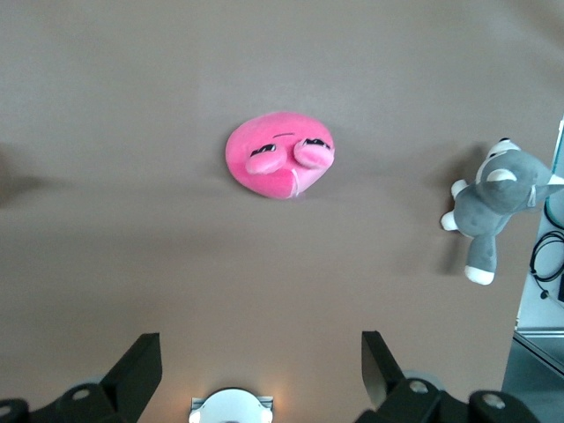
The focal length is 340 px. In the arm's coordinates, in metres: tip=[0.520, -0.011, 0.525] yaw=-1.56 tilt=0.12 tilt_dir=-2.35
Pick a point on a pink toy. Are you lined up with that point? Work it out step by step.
Pink toy: at (278, 152)
Where the gripper would land: (253, 190)
Error right in the image: about 0.037 m
Error up in the image: about 0.079 m
Image right, in the arm's axes = (cos(yaw), sin(yaw)) = (cos(-1.56), sin(-1.56)) = (0.011, -1.000)
Image up, in the arm's axes = (-sin(yaw), cos(yaw)) = (1.000, 0.011)
Move = error right * image right + error up * image up = 0.037 * (0.011, -1.000) + 0.079 * (1.000, 0.011) = (0.079, -0.036) m
New position = tip + move = (0.520, -0.011) + (0.079, -0.036) = (0.599, -0.047) m
Distance to move = sqrt(0.079^2 + (-0.036)^2) = 0.087 m
Lined up (within 0.02 m)? 0.087 >= 0.02, so no
